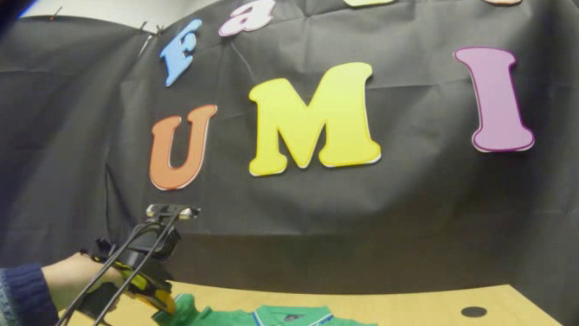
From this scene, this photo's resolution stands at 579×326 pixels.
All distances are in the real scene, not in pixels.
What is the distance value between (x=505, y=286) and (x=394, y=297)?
0.29m

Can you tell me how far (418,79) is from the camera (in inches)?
23.94

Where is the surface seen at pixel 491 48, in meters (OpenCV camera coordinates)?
(0.473, -0.373, 0.521)

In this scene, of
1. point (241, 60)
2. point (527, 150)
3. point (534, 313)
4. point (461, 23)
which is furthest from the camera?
point (241, 60)

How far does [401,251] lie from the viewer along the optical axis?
563mm

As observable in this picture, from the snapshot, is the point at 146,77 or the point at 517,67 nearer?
the point at 517,67

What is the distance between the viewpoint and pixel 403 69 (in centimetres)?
63.5

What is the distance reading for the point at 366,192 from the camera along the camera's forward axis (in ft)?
1.98

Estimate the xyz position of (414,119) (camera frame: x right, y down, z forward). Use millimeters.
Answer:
(277, -123, 585)

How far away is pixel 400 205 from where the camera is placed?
1.848 feet

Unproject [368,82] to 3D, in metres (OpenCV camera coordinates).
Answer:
(0.187, -0.241, 0.669)

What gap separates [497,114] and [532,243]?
34.6cm

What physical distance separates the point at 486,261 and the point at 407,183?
291 millimetres

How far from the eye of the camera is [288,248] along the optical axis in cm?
66.4

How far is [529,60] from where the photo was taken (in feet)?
1.52

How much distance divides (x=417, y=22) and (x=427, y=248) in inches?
28.08

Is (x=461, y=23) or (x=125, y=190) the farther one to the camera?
(x=125, y=190)

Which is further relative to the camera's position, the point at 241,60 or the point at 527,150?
the point at 241,60

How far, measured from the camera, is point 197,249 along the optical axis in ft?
2.56

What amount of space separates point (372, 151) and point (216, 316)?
555mm

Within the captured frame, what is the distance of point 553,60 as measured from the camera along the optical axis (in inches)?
16.94

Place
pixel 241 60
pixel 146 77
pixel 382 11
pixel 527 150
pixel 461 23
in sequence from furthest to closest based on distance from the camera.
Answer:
1. pixel 146 77
2. pixel 241 60
3. pixel 382 11
4. pixel 461 23
5. pixel 527 150

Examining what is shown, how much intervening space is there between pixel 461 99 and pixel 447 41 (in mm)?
228
